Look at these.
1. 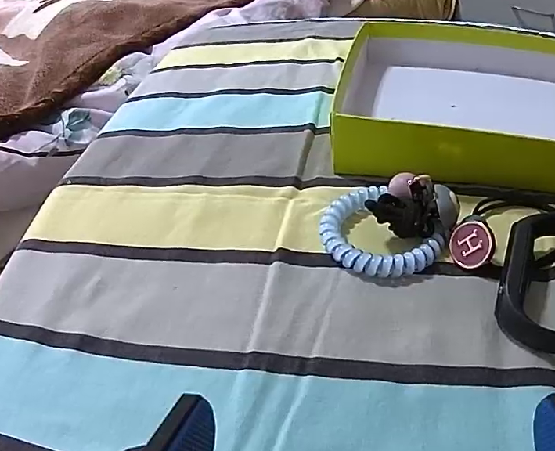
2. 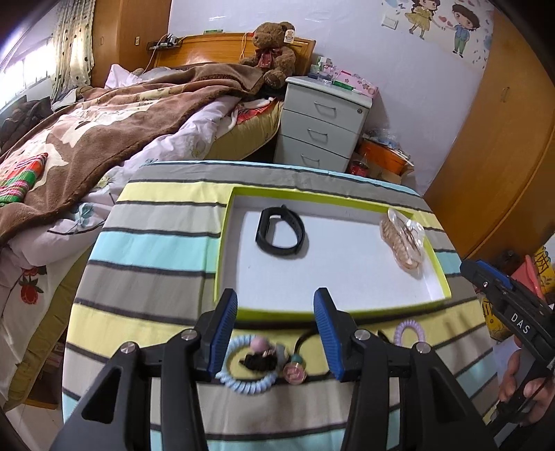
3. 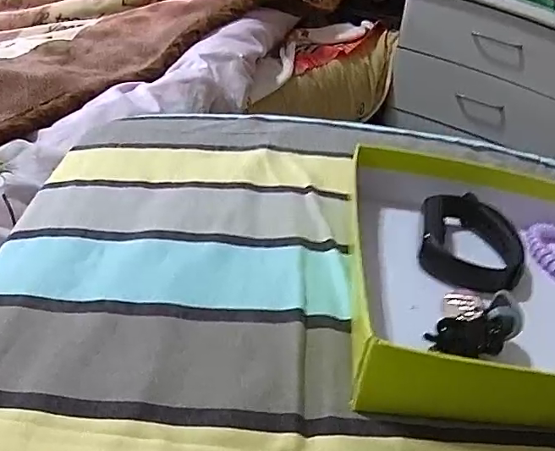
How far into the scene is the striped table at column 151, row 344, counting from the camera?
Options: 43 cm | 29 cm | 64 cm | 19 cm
19 cm
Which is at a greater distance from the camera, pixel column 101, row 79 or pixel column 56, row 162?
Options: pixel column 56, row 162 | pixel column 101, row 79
pixel column 101, row 79
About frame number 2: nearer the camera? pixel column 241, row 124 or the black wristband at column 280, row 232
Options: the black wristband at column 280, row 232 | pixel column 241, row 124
the black wristband at column 280, row 232
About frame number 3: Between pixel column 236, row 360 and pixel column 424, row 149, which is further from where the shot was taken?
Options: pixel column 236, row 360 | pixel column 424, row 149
pixel column 424, row 149
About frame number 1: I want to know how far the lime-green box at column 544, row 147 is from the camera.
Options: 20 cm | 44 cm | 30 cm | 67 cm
20 cm
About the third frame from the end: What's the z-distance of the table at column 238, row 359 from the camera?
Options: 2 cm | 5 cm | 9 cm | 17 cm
17 cm
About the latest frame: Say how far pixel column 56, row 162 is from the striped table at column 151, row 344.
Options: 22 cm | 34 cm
34 cm
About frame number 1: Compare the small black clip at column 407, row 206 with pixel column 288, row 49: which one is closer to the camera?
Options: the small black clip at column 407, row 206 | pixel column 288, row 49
the small black clip at column 407, row 206
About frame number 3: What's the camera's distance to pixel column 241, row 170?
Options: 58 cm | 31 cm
31 cm
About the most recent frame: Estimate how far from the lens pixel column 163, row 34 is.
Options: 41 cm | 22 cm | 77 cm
77 cm
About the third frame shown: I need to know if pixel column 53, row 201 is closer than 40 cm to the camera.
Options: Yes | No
Yes
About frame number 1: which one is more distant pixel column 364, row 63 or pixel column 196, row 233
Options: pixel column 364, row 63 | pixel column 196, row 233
pixel column 364, row 63
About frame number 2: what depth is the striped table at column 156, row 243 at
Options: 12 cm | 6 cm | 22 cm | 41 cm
22 cm
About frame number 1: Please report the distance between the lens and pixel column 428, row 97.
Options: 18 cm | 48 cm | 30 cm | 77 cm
30 cm
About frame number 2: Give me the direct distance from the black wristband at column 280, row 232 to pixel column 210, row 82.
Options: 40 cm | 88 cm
88 cm
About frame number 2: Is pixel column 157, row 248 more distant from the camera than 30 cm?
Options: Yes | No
No
